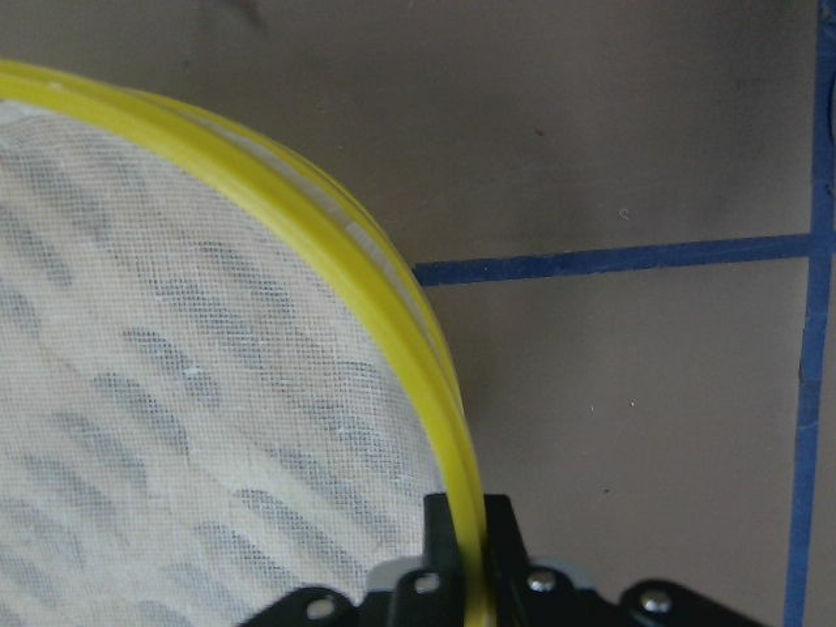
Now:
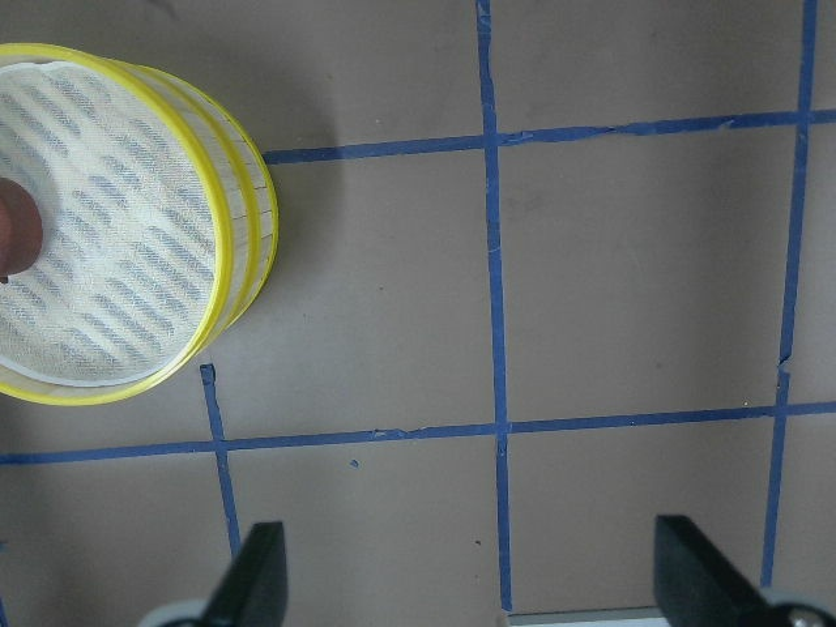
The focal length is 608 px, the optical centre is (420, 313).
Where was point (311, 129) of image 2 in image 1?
[502, 226]
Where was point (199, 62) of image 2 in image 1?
[303, 106]
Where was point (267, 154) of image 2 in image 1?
[420, 269]
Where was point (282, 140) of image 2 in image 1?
[449, 244]
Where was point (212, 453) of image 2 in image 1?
out of view
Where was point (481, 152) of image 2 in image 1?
[802, 262]
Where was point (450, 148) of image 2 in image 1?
[748, 256]
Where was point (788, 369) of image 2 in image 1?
out of view
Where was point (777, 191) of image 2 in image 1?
out of view
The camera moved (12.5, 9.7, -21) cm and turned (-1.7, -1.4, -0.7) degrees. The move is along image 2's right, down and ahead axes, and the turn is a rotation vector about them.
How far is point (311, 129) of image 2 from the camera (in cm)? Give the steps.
Same point in image 1: (502, 226)
Lens distortion: small
Corrected for the turn = (502, 226) rotated by (1.7, 1.4, 0.7) degrees = (519, 208)
Parallax in x = 519 − 311 = 208 px
Pixels from centre = 519 − 420 = 99 px
Depth = (focal length × move right − pixels from centre × move ahead) / parallax = (608 × 12.5 − 99 × (-21)) / 208 = (7600 − (-2079)) / 208 = 9679 / 208 = 46.5 cm
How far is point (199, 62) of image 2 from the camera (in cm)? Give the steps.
Same point in image 1: (303, 106)
Lens distortion: small
Corrected for the turn = (303, 106) rotated by (1.7, 1.4, 0.7) degrees = (320, 85)
Parallax in x = 320 − 199 = 121 px
Pixels from centre = 320 − 420 = -100 px
Depth = (focal length × move right − pixels from centre × move ahead) / parallax = (608 × 12.5 − (-100) × (-21)) / 121 = (7600 − 2100) / 121 = 5500 / 121 = 45.5 cm
